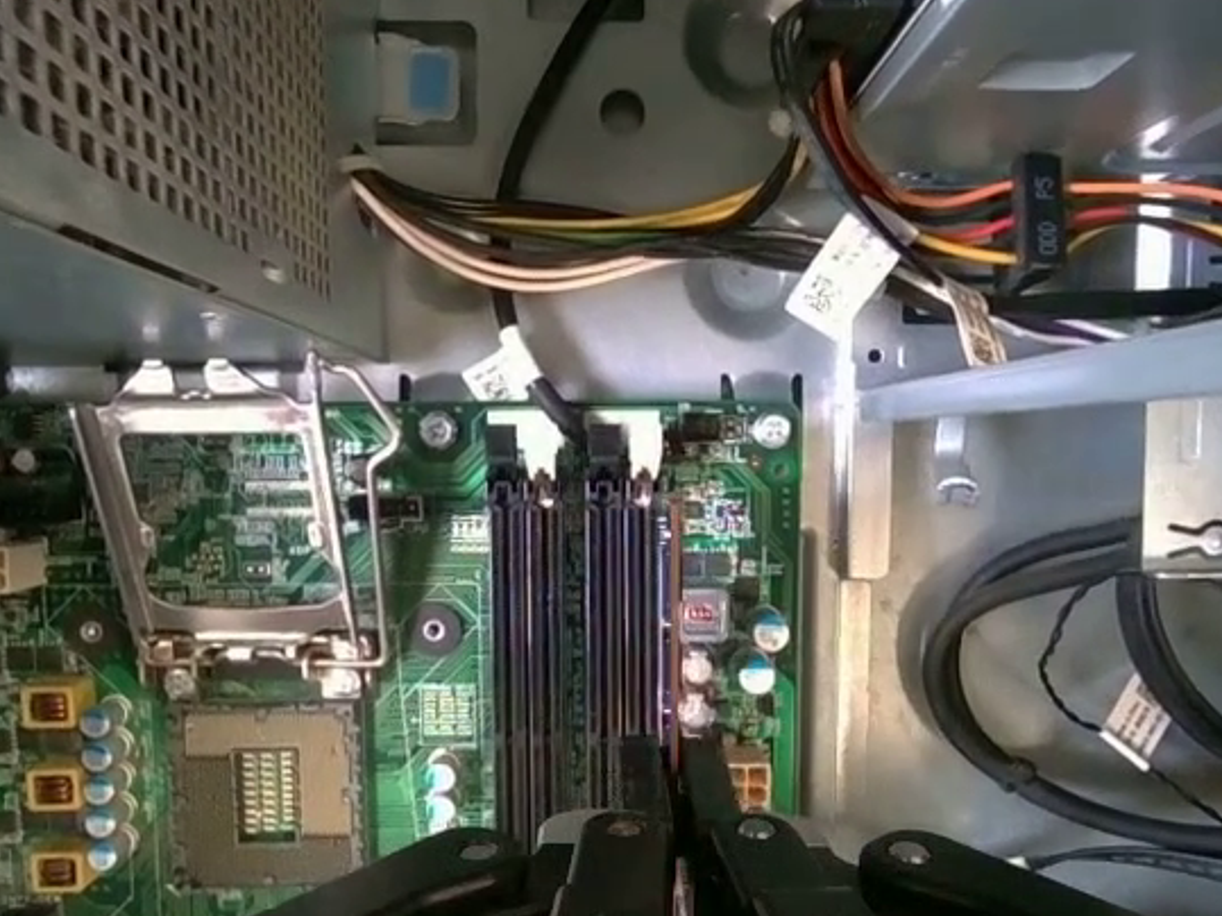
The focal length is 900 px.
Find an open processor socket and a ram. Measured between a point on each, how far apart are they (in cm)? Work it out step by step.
Open processor socket: pixel (255, 785), depth ~ 19.8 cm
Ram: pixel (672, 611), depth ~ 19.2 cm
Offset in the image plane ~ 10.0 cm
Depth offset = 19.8 - 19.2 = 0.6 cm
Total distance = sqrt(offset in the image plane**2 + depth offset**2) = sqrt(10.0**2 + 0.6**2) = 10.0 cm
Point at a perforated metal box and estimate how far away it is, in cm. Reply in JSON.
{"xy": [132, 128], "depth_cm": 9.0}
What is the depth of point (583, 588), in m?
0.191
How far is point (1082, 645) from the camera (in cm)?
21.6
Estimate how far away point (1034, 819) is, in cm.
21.5
